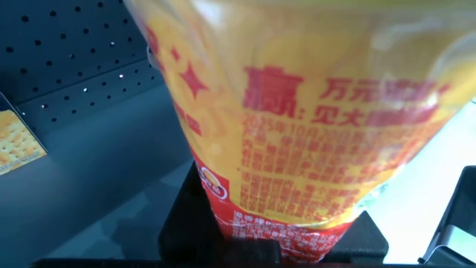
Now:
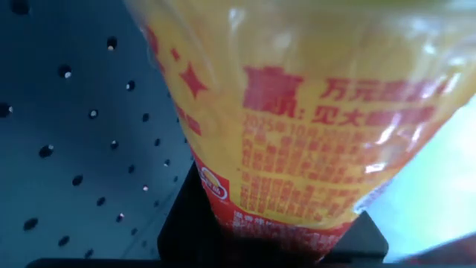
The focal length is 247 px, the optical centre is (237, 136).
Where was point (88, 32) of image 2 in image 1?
out of view
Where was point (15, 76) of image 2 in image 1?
out of view
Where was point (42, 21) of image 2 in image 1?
out of view
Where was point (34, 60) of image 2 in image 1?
out of view
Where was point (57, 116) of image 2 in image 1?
out of view
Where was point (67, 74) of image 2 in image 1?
out of view
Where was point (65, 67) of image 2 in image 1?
out of view
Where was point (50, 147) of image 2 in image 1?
out of view
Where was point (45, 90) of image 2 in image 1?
out of view
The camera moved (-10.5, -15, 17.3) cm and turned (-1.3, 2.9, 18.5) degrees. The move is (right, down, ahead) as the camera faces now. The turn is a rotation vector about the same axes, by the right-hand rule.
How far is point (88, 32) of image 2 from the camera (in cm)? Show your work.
Match in image 1: out of view, so can't triangulate
Depth ≈ 10.5 cm
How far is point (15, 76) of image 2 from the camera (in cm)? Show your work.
Match in image 1: out of view, so can't triangulate
Depth ≈ 8.9 cm
